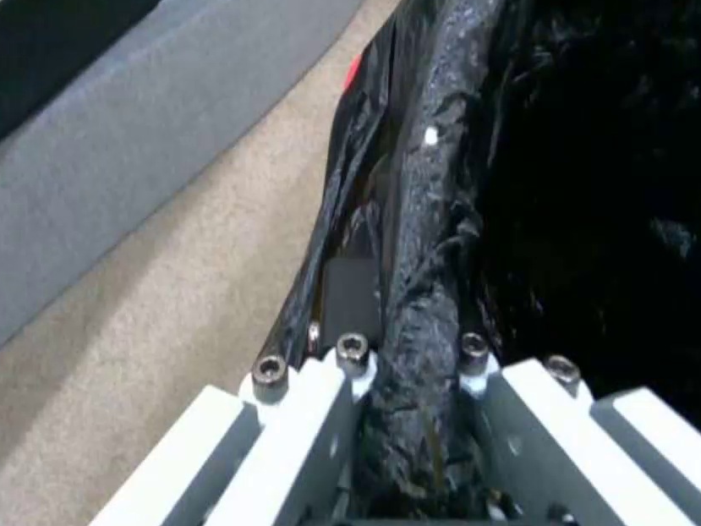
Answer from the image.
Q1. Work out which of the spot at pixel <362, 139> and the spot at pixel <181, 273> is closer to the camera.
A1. the spot at pixel <362, 139>

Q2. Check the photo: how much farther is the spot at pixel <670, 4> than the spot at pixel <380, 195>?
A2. 3.1 centimetres

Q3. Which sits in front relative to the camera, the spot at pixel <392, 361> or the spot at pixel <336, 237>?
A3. the spot at pixel <392, 361>

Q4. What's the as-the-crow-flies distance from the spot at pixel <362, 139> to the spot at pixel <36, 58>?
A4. 38.2 centimetres

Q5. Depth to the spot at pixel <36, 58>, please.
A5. 36.9 centimetres

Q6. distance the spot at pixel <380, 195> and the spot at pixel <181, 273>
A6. 46.6 centimetres

